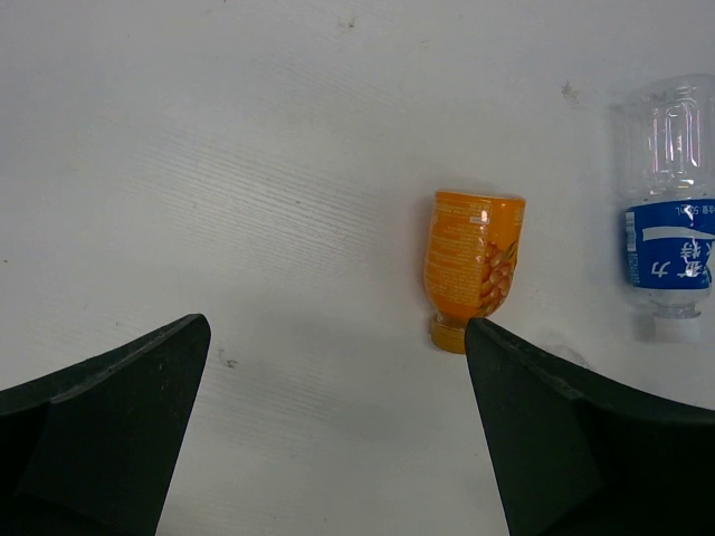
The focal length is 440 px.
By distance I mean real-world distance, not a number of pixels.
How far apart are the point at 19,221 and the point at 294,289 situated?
0.628ft

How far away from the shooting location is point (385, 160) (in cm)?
33.6

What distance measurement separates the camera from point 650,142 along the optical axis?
13.81 inches

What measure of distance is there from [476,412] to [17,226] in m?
0.36

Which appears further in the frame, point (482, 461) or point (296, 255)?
point (482, 461)

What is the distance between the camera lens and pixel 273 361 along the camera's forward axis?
325 millimetres

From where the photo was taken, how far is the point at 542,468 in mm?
92

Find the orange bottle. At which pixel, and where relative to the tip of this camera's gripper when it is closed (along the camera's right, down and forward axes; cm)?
[474, 265], offset (8.5, -2.3, 13.7)

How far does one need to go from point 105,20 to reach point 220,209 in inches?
5.94

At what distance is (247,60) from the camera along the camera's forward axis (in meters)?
0.32

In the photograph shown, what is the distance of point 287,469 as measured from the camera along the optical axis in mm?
329

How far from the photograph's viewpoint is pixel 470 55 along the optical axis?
0.35m

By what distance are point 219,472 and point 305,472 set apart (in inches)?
2.50

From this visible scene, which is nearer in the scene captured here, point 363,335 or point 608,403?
point 608,403

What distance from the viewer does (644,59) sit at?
0.37m

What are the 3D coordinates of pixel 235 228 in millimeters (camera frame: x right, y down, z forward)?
(-86, -34, 317)

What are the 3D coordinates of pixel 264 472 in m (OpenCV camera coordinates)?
(-0.067, 0.149, 0.326)

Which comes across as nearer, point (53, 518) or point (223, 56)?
point (53, 518)
